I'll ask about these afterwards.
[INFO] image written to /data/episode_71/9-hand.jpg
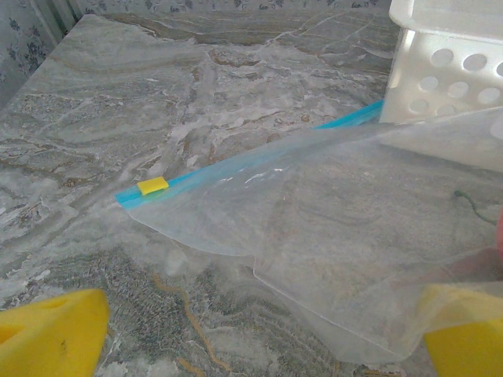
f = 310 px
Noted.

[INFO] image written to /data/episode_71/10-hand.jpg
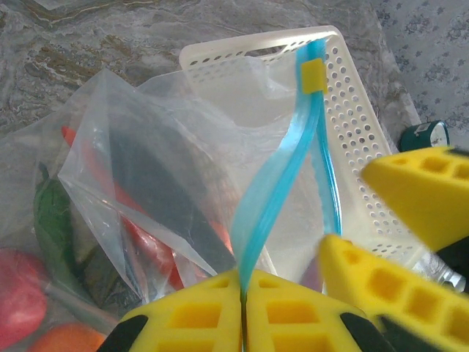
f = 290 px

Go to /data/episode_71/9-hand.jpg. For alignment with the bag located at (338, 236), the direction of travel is right.
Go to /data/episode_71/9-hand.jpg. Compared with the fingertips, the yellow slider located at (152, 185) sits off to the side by 7.0 centimeters to the left.
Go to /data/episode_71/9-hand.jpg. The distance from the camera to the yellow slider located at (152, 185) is 20.3 centimeters.
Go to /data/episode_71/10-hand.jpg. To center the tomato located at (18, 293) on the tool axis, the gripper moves 16.8 centimeters to the left and 10.1 centimeters down.
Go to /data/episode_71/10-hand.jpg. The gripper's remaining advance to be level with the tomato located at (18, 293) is 8.5 centimeters.
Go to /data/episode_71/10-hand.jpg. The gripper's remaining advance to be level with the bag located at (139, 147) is 21.1 centimeters.
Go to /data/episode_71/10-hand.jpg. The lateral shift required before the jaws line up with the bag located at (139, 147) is 10.6 centimeters to the left.
